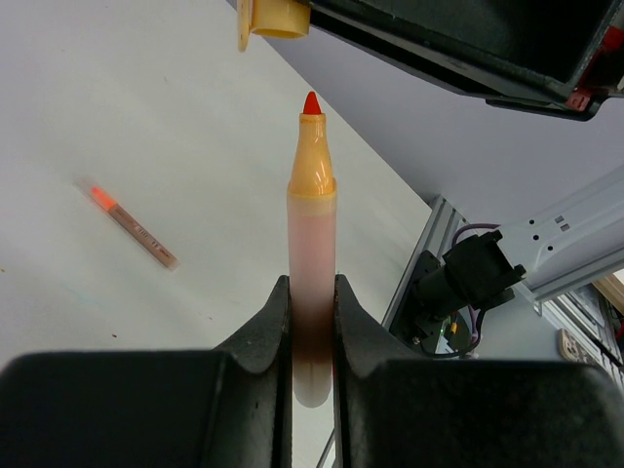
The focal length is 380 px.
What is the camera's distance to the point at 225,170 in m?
0.47

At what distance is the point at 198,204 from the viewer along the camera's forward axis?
0.42m

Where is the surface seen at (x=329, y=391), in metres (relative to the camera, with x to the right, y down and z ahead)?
(0.004, 0.053, 0.129)

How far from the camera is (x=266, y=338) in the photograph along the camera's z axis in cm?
8.7

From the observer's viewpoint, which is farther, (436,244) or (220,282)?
(436,244)

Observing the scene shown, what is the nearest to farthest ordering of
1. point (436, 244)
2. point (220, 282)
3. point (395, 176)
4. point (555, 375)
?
point (555, 375)
point (220, 282)
point (436, 244)
point (395, 176)

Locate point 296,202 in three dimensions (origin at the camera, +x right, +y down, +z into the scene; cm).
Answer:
(-0.6, -0.9, 10.5)

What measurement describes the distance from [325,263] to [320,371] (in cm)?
3.8

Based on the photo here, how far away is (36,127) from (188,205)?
0.505ft

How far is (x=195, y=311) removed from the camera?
0.35m

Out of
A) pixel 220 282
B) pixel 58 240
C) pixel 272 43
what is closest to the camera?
pixel 58 240

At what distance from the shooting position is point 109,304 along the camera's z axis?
0.31 metres

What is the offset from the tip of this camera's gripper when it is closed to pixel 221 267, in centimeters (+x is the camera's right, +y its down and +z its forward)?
(-9.7, 1.4, 24.5)

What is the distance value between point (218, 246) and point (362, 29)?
34.0 cm

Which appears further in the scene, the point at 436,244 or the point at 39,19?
the point at 436,244

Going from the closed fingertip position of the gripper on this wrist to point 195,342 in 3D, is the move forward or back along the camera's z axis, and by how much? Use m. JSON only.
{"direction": "forward", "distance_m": 0.188}

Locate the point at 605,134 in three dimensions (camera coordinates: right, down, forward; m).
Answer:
(0.479, -0.169, 0.628)

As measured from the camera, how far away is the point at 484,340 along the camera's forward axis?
1.982 ft

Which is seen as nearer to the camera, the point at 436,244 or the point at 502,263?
the point at 502,263

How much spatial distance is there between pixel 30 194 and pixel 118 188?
71mm

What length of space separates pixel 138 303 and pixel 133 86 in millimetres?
280

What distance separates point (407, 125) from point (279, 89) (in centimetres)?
26.5

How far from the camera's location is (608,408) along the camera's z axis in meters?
0.03

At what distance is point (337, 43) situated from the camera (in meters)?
0.73

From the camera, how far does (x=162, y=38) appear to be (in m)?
0.54

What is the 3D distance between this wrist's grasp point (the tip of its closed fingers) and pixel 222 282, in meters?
0.26

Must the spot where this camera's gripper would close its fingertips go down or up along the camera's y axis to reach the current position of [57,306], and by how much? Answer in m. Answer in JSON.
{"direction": "down", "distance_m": 0.036}
